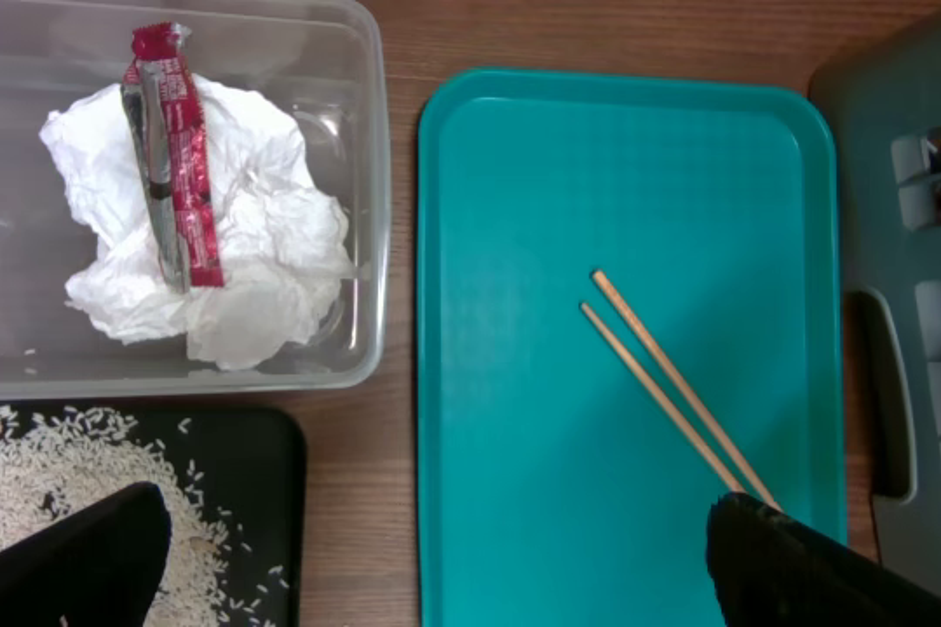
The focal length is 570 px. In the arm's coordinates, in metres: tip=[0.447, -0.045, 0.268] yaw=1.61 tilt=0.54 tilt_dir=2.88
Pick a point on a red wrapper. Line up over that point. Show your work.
Red wrapper: at (157, 40)
Going straight down, the gripper lands at: (364, 390)
Gap right in the image ≈ -0.099 m
Gap up in the image ≈ 0.165 m
Image right, in the arm's axes = (cos(yaw), sin(yaw)) = (cos(1.61), sin(1.61)) = (-0.039, 0.999)
Image up, in the arm's axes = (-sin(yaw), cos(yaw)) = (-0.999, -0.039)
Move = gap right · image right + gap up · image up = -0.099 · (-0.039, 0.999) + 0.165 · (-0.999, -0.039) = (-0.161, -0.105) m
New position = tip + move = (0.447, -0.045) + (-0.161, -0.105) = (0.286, -0.150) m
Distance to move = √((-0.161)² + (-0.105)²) = 0.192 m
Lined up before the move (within 0.02 m)? 0.192 ≥ 0.02, so no
